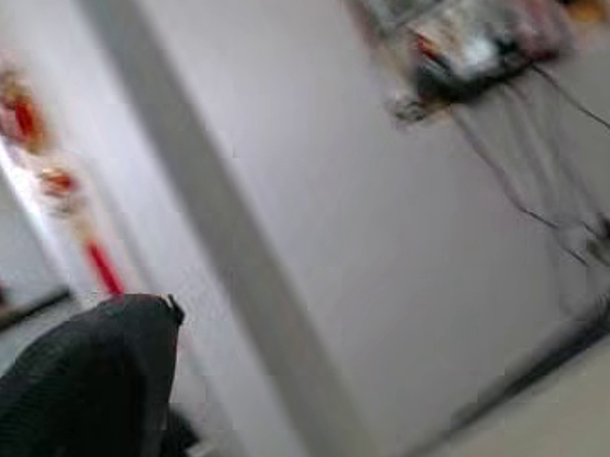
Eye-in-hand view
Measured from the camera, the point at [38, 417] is 70 mm away.
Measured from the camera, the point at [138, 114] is 324 mm away.
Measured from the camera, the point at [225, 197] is 334 mm away.
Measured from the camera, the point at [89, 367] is 78 mm away.
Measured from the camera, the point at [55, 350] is 79 mm away.
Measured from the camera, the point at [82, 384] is 76 mm away.
